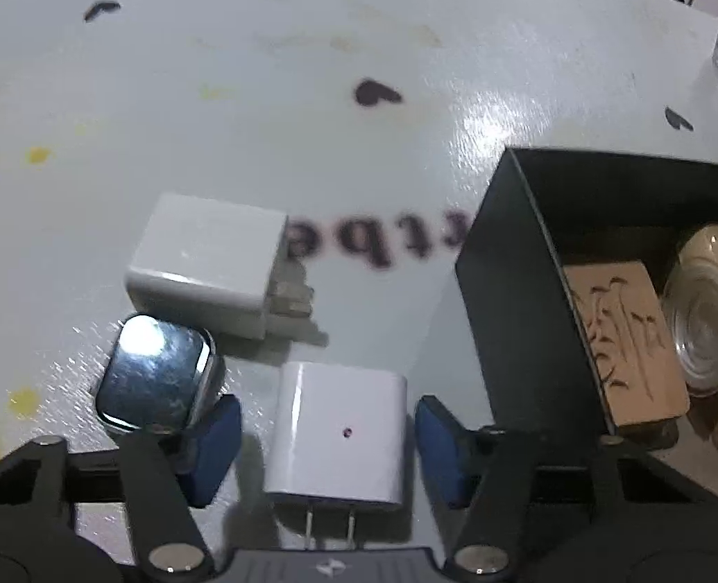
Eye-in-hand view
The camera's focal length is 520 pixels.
Question: What depth does the camera see the spot at pixel (x=226, y=84) at? In cm, please. Tell me briefly.
Answer: 27 cm from the camera.

Question: How far apart are the spot at pixel (x=537, y=421) and the spot at pixel (x=226, y=84) in real space, point to point? In cm, please. Tell me briefly.
Answer: Approximately 23 cm.

Question: Distance, the spot at pixel (x=214, y=207) to the spot at pixel (x=689, y=66)? In cm, please. Tell me briefly.
Answer: approx 45 cm

Question: The spot at pixel (x=689, y=66) or the spot at pixel (x=694, y=139), farther from camera? Answer in a sentence.
Answer: I think the spot at pixel (x=689, y=66).

Question: What's the distance to the spot at pixel (x=208, y=222) from the camera position? In cm, please. Answer in a sentence.
Answer: The depth is 18 cm.

Question: Quick sanity check: the spot at pixel (x=214, y=207) more than 30 cm out from the camera?
Answer: no

